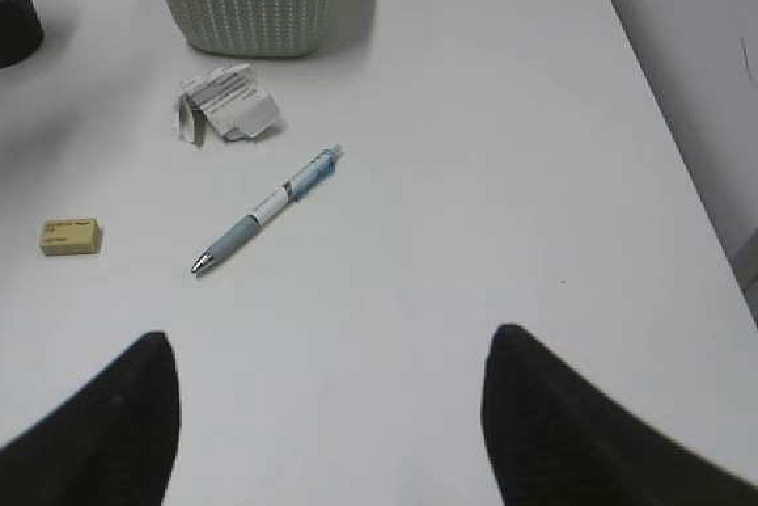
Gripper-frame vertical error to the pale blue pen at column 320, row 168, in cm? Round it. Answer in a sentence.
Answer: For the arm to point straight at the pale blue pen at column 320, row 168, its up/down shift in the gripper frame is 6 centimetres down.
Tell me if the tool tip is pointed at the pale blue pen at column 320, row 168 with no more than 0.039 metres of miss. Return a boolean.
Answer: false
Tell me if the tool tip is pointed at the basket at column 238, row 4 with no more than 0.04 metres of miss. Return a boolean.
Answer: false
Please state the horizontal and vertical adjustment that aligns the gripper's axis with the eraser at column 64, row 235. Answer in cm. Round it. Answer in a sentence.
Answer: Aligning the claw with the eraser at column 64, row 235 in the gripper frame takes 16 centimetres to the left and 9 centimetres down.
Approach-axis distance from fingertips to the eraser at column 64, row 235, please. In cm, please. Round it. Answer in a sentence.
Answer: Along the tool axis, the eraser at column 64, row 235 sits beyond the tool tip by 27 centimetres.
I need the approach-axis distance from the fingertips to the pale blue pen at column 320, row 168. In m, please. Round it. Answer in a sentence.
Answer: Counting only the direction the gripper points, the pale blue pen at column 320, row 168 is ahead of the jaw tips by 0.33 metres.
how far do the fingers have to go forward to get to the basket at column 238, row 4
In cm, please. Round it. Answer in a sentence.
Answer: Looking down the gripper's axis, the fingertips are behind the basket at column 238, row 4 by 41 centimetres.
